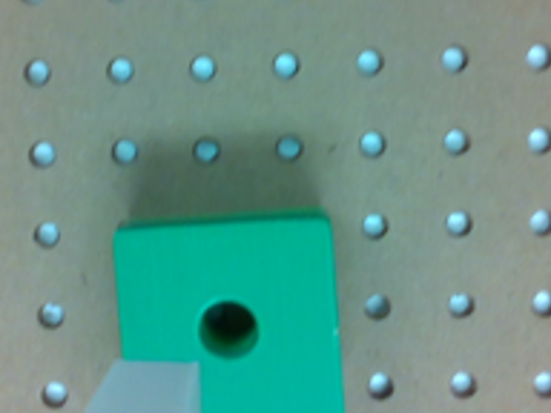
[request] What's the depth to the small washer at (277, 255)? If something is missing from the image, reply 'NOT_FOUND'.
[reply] NOT_FOUND
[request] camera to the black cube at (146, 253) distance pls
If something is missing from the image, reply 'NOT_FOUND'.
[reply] NOT_FOUND
[request] Give the pixel coordinates of a green block. If something is missing from the image, reply 'NOT_FOUND'.
[reply] (228, 322)
[request] Where along the depth axis is point (170, 101), counting from the camera?
[reply] Approx. 26.4 cm
[request] what depth is point (179, 15) at
[reply] Approx. 26.1 cm
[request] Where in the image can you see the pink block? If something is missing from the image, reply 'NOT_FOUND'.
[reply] NOT_FOUND
